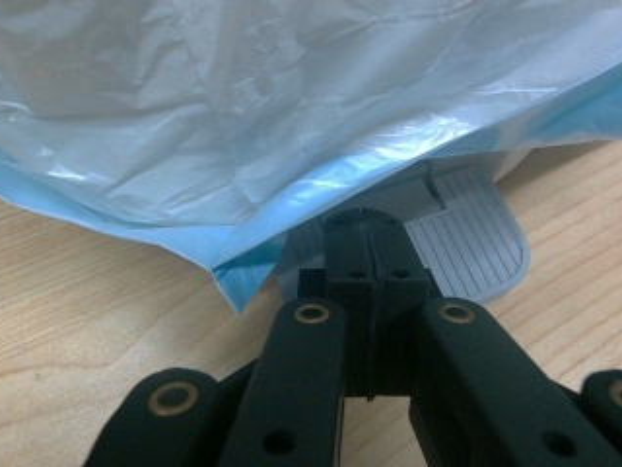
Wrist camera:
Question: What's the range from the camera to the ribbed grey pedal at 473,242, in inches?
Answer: 4.6in.

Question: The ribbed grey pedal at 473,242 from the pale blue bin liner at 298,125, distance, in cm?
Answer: 6.8cm.

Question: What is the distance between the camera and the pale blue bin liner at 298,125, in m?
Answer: 0.073m.

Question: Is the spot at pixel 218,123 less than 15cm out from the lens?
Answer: Yep.

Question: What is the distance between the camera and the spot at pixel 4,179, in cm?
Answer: 7.6cm.

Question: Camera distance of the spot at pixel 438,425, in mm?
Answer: 64mm.

